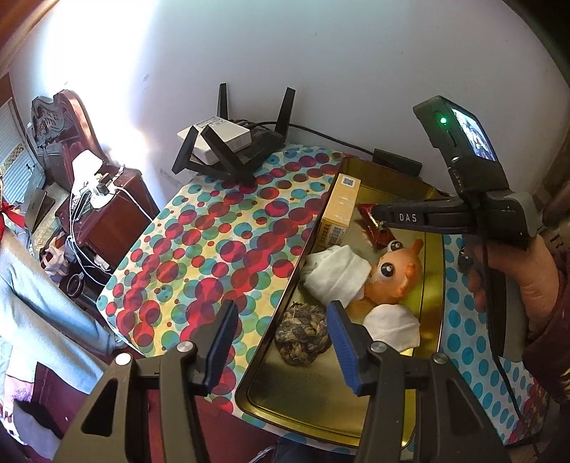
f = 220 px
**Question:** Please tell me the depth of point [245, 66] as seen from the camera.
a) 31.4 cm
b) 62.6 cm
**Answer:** a

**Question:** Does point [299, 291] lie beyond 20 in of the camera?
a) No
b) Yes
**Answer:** a

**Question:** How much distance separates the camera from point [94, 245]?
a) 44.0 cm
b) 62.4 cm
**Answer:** b

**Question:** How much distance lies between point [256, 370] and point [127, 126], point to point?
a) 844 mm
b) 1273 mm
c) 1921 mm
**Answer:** a

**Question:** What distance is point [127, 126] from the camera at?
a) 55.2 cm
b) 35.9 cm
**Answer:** a

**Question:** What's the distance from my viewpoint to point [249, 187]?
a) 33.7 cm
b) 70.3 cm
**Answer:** a

